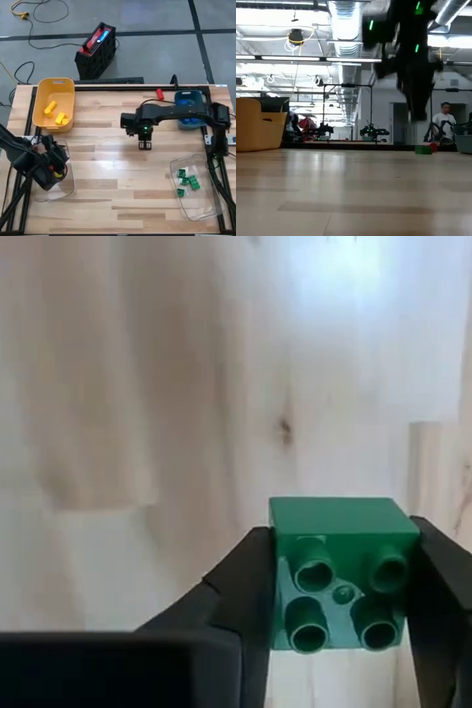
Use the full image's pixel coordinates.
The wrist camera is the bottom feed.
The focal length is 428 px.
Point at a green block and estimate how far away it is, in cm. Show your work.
Position in the image: (341, 576)
Edge pixels: (344, 497), (344, 648)
Size in the image = 648 − 497 = 151 px
Actual size ≈ 3.4 cm
Depth = focal length × actual size ÷ size in the image = 428 × 3.4 ÷ 151 = 9.6 cm
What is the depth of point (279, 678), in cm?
22.6
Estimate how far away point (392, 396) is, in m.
0.170
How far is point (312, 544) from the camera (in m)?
0.088
